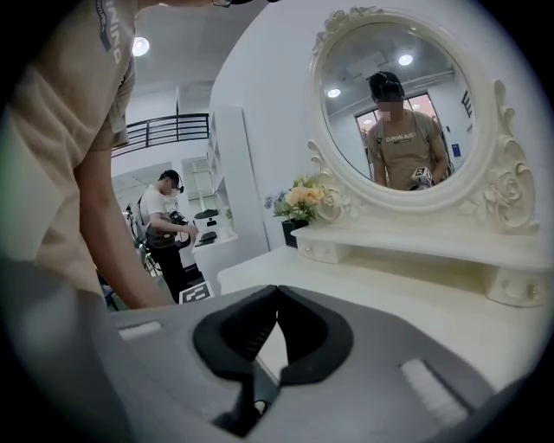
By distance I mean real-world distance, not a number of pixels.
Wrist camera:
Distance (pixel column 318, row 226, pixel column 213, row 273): 902 millimetres
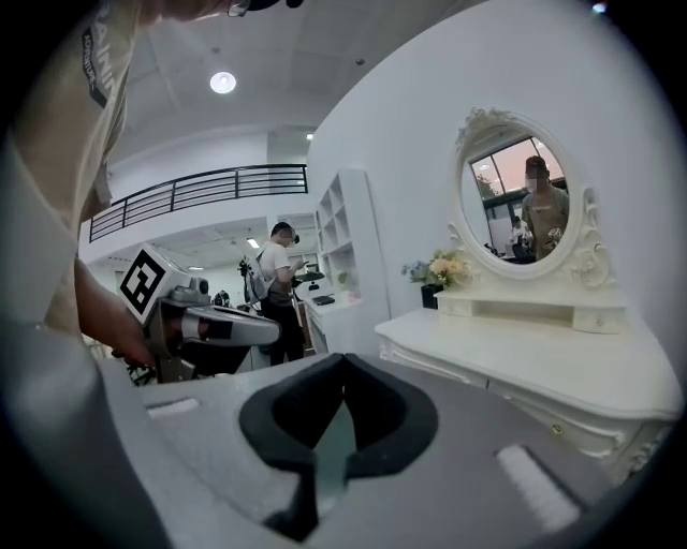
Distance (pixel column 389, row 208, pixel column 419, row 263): 522 millimetres
